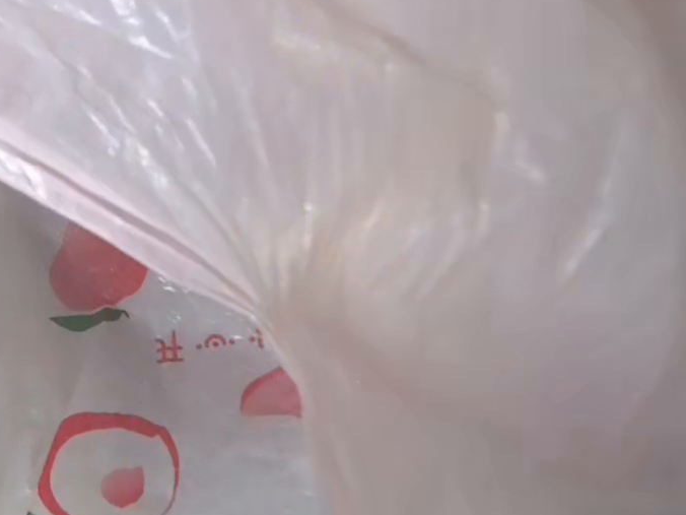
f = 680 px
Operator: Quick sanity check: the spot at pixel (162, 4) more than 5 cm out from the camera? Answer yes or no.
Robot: Yes
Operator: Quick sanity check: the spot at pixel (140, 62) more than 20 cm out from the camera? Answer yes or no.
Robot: No
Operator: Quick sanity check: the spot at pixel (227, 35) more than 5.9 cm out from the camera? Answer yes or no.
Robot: Yes
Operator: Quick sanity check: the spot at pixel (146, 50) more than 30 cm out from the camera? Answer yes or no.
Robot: No
